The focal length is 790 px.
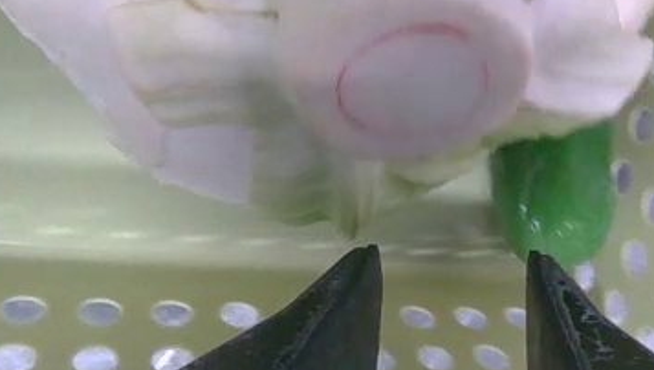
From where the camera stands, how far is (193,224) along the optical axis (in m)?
0.202

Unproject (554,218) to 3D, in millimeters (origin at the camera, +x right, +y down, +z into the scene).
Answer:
(56, 8, 189)

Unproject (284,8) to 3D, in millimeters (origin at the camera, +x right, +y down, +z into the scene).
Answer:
(-5, -22, 99)

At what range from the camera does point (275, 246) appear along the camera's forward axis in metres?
0.209

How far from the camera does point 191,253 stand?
205 mm

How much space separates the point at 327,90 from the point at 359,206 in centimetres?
2.9

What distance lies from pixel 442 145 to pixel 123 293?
0.110m

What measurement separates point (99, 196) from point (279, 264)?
0.152 feet

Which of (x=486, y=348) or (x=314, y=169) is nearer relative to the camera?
(x=314, y=169)

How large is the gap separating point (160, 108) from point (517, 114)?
49 mm

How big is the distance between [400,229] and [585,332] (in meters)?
0.119

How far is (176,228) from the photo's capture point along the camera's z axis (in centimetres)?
20.1

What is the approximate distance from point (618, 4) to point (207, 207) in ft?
0.394

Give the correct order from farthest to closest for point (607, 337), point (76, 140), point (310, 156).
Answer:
point (76, 140) → point (310, 156) → point (607, 337)

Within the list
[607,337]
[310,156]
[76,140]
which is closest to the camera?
[607,337]

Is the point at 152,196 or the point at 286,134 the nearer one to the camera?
the point at 286,134

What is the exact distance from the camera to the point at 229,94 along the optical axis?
0.355 ft

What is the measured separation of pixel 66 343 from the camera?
178mm

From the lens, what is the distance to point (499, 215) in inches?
8.28

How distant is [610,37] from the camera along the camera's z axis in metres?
0.109

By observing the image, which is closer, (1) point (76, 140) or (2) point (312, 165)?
(2) point (312, 165)

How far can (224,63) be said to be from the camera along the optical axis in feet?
0.342

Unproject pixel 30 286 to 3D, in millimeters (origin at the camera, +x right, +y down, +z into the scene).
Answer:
(-63, 22, 189)
